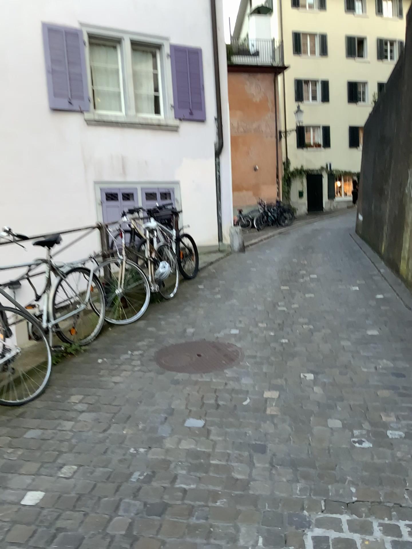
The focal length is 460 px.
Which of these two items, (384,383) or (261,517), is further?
(384,383)

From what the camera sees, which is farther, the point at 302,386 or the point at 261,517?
the point at 302,386

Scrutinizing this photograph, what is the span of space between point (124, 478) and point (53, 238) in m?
2.20

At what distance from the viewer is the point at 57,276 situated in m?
3.76

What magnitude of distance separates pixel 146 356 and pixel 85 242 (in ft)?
4.09

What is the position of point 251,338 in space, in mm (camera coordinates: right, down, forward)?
(401, 614, 3982)

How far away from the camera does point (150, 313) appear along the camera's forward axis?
16.1ft

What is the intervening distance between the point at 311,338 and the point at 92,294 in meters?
2.01

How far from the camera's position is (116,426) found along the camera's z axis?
261 centimetres

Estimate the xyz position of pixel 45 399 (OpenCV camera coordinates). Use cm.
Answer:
(-105, 85, 298)

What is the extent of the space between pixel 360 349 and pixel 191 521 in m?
2.21

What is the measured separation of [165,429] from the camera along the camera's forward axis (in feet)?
8.40

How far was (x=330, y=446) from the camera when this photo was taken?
233cm

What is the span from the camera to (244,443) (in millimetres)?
2375

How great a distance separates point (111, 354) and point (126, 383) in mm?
636

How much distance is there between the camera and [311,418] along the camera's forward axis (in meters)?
2.61

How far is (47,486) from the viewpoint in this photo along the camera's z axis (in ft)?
6.91

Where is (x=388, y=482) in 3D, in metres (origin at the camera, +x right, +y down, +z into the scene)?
(0.82, 0.96, 2.04)

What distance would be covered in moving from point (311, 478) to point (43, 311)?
2.36m

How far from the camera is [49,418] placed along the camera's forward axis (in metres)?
2.73
